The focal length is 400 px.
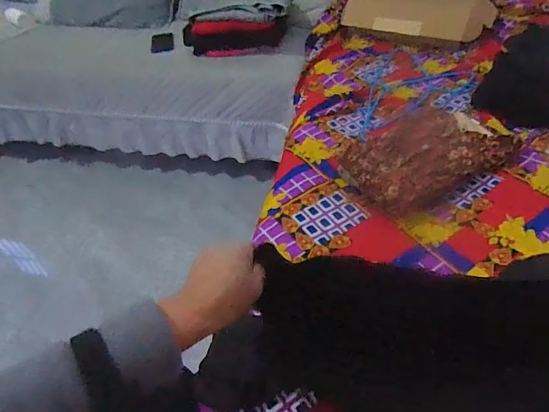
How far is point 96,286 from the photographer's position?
45.82 inches

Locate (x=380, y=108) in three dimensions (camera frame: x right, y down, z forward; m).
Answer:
(0.253, -0.234, 0.958)

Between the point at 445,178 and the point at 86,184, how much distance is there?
1.357m

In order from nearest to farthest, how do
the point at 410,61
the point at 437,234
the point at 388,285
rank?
the point at 388,285 < the point at 437,234 < the point at 410,61

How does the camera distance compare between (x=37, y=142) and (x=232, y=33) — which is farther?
(x=37, y=142)

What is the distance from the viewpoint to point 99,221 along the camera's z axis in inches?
54.93

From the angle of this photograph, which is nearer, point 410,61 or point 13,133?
point 410,61

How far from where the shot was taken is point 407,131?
777 mm

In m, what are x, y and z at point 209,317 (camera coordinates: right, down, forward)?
(-0.053, 0.092, 0.331)

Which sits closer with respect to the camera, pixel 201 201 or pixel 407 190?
pixel 407 190

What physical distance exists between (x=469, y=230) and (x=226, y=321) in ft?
1.659

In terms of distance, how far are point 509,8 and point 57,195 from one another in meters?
1.744

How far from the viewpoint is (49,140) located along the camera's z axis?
155.4 cm

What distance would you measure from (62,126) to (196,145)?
1.696 feet

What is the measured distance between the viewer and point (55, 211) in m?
1.513

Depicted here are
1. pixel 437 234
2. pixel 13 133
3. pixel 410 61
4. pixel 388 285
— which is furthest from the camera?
pixel 13 133

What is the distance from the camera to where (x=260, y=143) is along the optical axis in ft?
4.380

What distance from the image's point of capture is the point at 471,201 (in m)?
0.726

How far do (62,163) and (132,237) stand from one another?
61.0cm

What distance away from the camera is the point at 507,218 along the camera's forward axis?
697mm

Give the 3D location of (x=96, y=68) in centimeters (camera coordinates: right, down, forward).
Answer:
(-60.1, -46.4, 134.8)

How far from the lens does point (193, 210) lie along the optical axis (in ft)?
4.451

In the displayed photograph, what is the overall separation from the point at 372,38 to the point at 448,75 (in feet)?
0.970
